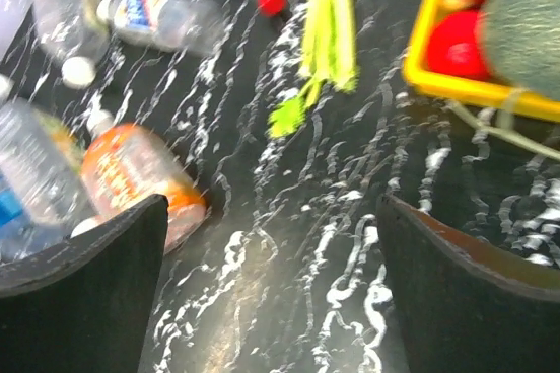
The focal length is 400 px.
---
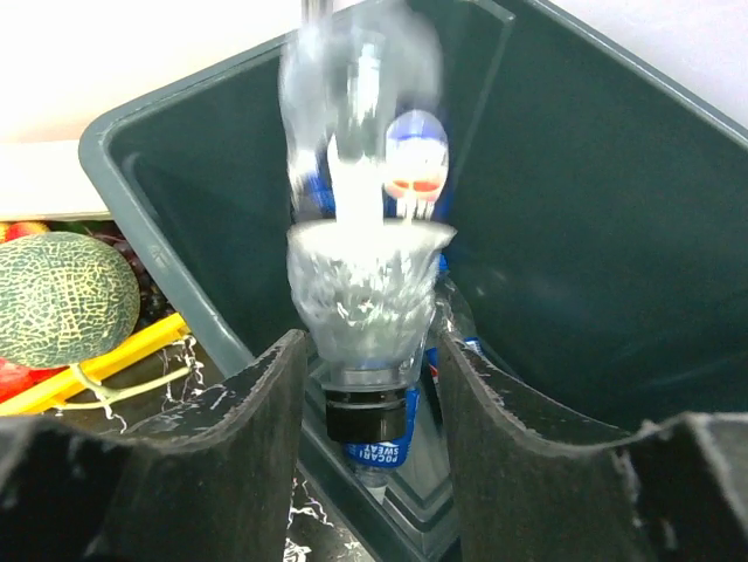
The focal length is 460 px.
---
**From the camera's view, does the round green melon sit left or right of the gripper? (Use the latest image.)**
left

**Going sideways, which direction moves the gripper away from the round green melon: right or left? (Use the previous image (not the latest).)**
left

